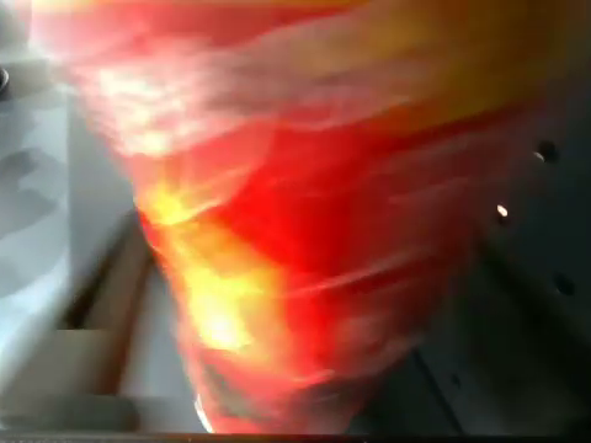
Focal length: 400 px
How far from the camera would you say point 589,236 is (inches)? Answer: 3.8
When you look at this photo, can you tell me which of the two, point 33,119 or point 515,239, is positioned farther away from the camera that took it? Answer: point 33,119
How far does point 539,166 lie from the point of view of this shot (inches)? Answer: 4.1
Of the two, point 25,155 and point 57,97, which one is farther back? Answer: point 57,97
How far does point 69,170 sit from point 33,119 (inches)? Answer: 2.7
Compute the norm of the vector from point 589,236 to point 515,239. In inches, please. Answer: 0.8
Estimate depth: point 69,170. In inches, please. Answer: 10.1
